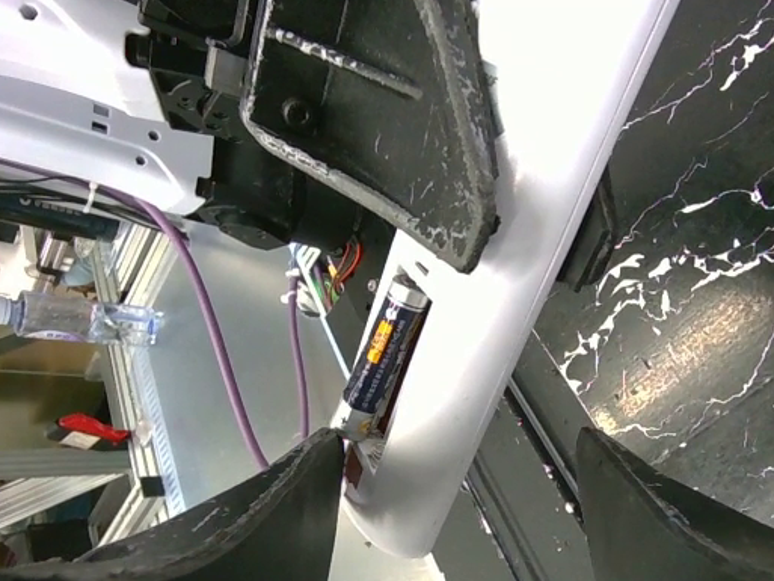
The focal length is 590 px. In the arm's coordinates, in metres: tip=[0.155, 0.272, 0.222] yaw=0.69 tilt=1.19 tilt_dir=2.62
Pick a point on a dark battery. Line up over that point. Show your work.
Dark battery: pixel (380, 361)
Where the gripper would land: (462, 441)
Error right in the picture ≈ -0.004 m
Error up in the picture ≈ 0.017 m
Picture right, in the arm's axes = (cos(yaw), sin(yaw)) = (cos(0.69), sin(0.69)) = (0.771, 0.637)
Picture up, in the arm's axes = (-sin(yaw), cos(yaw)) = (-0.637, 0.771)
Move = error right × picture right + error up × picture up = -0.004 × (0.771, 0.637) + 0.017 × (-0.637, 0.771) = (-0.014, 0.011) m
Target = tip + move = (0.155, 0.272) + (-0.014, 0.011) = (0.141, 0.283) m
Distance to move = √((-0.014)² + 0.011²) = 0.018 m
Lined up already (within 0.02 m)? 0.018 < 0.02, so yes
